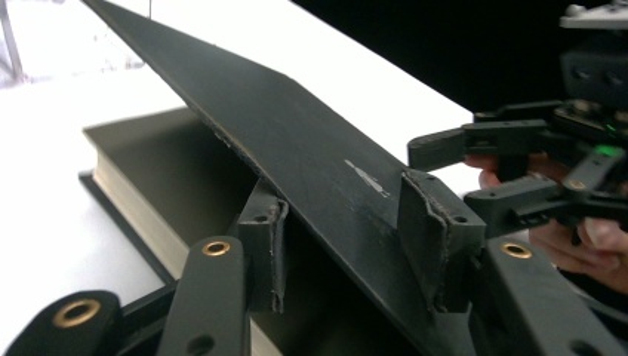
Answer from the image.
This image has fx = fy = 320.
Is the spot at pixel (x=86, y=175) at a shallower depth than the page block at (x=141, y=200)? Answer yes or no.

no

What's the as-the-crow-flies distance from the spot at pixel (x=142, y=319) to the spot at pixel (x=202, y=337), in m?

roughly 0.022m

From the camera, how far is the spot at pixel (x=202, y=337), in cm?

About 4.8cm.

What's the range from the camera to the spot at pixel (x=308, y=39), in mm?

Around 430mm.

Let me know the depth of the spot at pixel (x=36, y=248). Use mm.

Estimated at 127mm.

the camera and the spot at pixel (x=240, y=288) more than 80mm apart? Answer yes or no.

no

